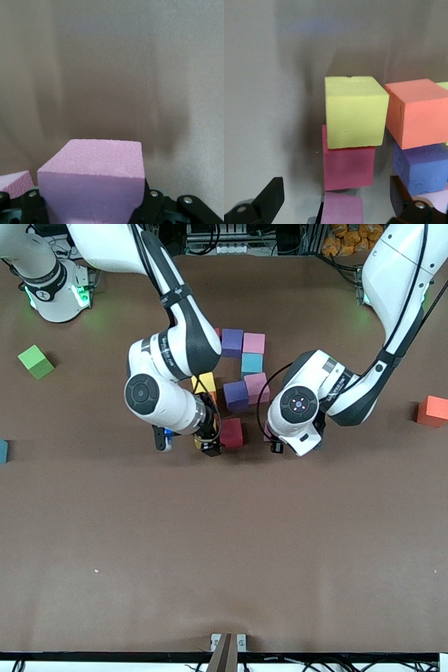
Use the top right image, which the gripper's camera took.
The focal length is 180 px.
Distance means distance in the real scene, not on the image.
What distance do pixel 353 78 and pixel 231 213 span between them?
16.2 centimetres

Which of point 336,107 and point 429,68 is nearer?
point 336,107

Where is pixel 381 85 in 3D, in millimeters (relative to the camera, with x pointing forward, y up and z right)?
(228, 34, 58)

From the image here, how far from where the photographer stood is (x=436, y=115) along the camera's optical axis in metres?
0.180

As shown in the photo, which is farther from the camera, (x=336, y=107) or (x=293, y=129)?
(x=293, y=129)

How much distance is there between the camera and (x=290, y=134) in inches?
9.80

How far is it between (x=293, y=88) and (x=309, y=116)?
0.140ft

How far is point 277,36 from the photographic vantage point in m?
0.192

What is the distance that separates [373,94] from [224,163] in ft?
0.749

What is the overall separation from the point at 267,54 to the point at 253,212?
0.507 feet

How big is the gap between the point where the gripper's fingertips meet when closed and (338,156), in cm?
3.2

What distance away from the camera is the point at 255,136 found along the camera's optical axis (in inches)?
9.66

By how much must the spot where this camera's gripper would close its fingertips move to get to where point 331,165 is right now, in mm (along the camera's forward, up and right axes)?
(35, 1, -7)

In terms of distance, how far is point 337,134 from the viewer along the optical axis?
0.588 ft

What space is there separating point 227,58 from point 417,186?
27.7cm

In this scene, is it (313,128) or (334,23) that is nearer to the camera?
(334,23)

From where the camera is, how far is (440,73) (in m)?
0.227

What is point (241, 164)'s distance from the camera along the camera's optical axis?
0.864ft

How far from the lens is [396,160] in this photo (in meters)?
0.268

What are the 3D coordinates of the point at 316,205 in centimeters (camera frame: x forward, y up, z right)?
(32.1, -16.6, -3.5)

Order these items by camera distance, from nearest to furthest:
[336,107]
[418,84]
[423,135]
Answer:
1. [336,107]
2. [423,135]
3. [418,84]

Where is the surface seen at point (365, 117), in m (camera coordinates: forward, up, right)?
(0.172, -0.005, 0.028)

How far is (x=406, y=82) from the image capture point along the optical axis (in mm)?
224

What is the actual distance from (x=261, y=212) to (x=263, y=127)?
0.457ft

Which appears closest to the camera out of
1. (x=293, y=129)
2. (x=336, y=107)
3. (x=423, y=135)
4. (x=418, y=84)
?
(x=336, y=107)

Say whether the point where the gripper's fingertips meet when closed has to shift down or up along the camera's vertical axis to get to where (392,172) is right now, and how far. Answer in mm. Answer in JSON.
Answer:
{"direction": "down", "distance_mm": 44}

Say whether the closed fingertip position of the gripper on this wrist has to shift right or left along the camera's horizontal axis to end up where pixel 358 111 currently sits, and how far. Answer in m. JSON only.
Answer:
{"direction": "right", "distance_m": 0.020}
